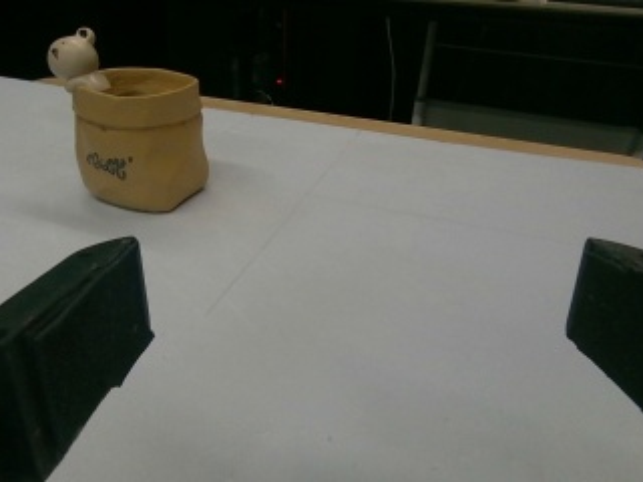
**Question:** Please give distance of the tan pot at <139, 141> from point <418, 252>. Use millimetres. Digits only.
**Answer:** 179

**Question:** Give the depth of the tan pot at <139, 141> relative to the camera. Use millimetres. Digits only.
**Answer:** 259

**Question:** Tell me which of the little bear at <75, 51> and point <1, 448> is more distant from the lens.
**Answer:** little bear at <75, 51>

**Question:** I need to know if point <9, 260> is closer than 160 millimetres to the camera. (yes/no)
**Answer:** no

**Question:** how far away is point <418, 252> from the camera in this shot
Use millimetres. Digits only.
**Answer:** 261

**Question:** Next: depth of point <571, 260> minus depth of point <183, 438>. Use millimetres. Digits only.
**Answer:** 103

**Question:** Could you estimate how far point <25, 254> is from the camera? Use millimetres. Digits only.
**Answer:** 246

